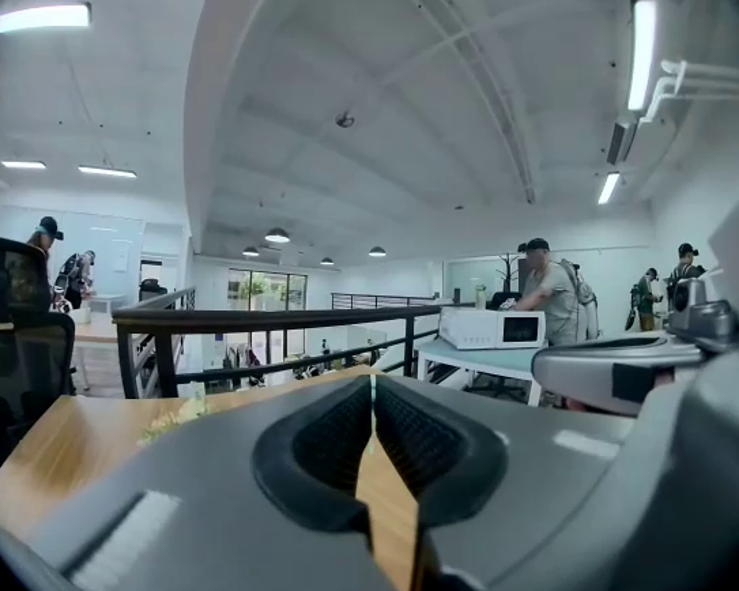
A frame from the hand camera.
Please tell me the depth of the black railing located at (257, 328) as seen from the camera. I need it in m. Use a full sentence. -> The z-distance from the camera to the black railing located at (257, 328) is 0.77 m.
